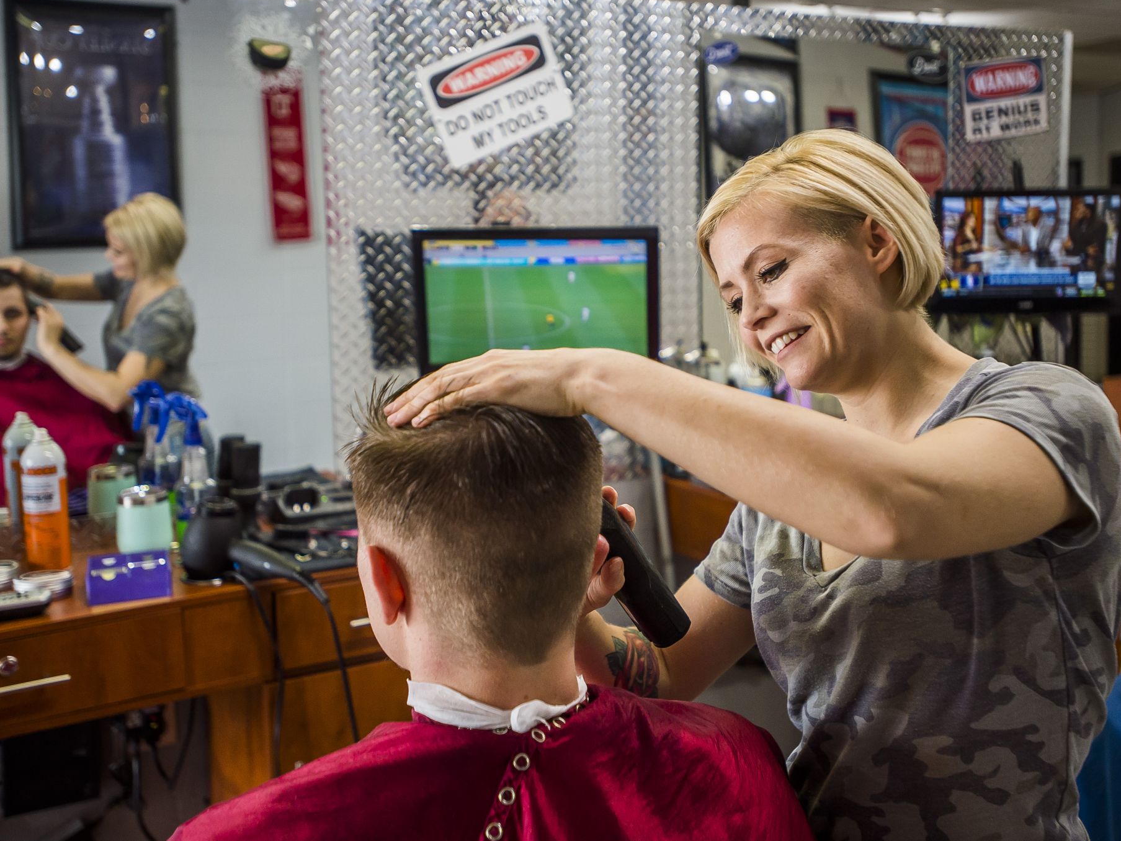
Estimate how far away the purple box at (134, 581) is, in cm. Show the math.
Edge pixels: (85, 581), (171, 573)
Actual span ≈ 18.1 cm
Span in the image = √((171 − 85)² + (581 − 573)²) = 86 px
Focal length ≈ 950 px
Distance = focal length × actual span ÷ span in the image = 950 × 18.1 ÷ 86 = 199.9 cm
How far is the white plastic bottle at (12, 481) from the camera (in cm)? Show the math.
Edge pixels: (27, 414), (12, 527)
Actual span ≈ 29.4 cm
Span in the image = √((27 − 12)² + (527 − 414)²) = 114 px
Distance = focal length × actual span ÷ span in the image = 950 × 29.4 ÷ 114 = 245.0 cm
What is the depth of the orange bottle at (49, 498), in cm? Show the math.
Edge pixels: (41, 428), (48, 568)
Actual span ≈ 30.9 cm
Span in the image = √((48 − 41)² + (568 − 428)²) = 140 px
Distance = focal length × actual span ÷ span in the image = 950 × 30.9 ÷ 140 = 209.7 cm
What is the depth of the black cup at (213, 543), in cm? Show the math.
Edge pixels: (224, 497), (199, 581)
Actual span ≈ 19.3 cm
Span in the image = √((224 − 199)² + (581 − 497)²) = 88 px
Distance = focal length × actual span ÷ span in the image = 950 × 19.3 ÷ 88 = 208.4 cm
